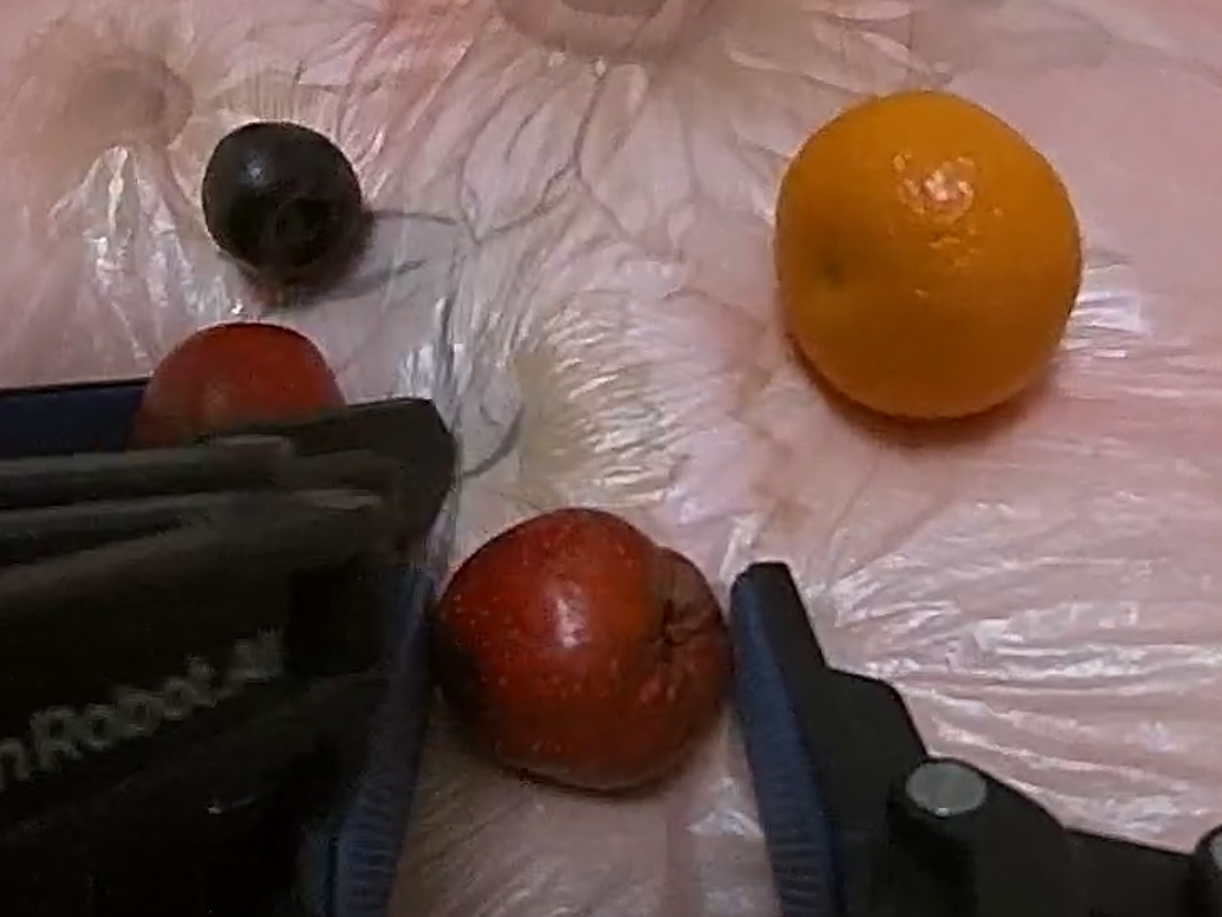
[INFO] measured depth of the red apple located at (577, 639): 4 inches.
